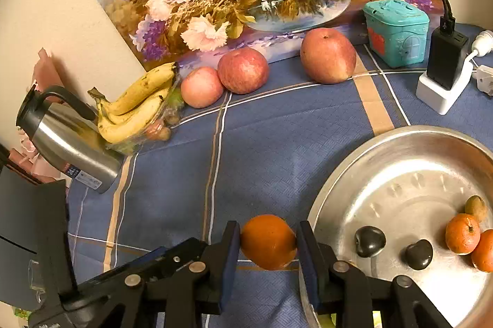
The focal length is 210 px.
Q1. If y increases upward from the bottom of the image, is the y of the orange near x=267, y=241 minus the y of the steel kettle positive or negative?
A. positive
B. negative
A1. B

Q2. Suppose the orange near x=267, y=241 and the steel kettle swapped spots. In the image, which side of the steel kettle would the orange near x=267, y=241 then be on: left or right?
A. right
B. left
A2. B

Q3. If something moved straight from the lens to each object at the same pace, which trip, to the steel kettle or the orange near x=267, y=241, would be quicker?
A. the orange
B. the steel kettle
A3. A

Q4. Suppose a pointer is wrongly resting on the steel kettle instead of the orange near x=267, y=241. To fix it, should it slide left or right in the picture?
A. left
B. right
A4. B

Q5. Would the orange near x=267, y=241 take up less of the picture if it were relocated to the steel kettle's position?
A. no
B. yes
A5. B

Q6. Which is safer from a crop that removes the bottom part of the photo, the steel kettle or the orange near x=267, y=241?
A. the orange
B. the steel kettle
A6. B

